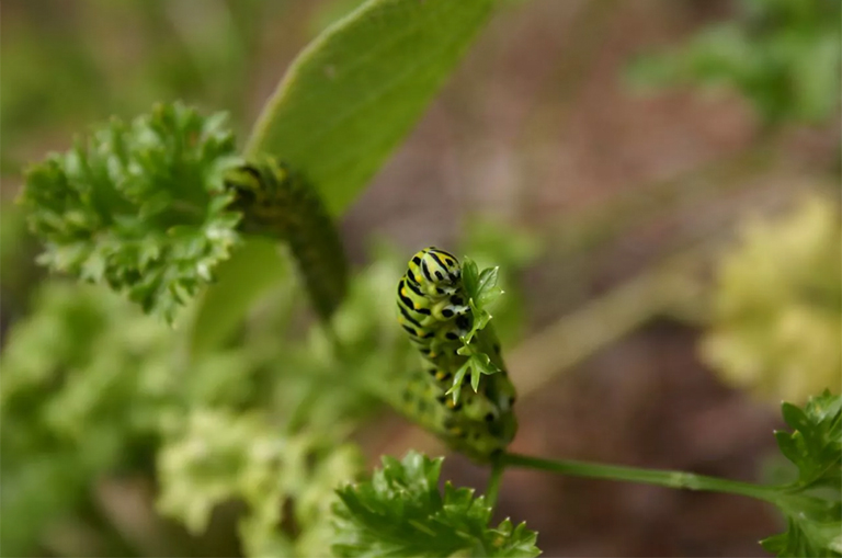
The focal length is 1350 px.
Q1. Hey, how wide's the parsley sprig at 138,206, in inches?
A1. 1.1

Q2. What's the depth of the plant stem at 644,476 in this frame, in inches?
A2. 6.1

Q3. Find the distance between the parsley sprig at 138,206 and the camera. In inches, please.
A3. 7.3

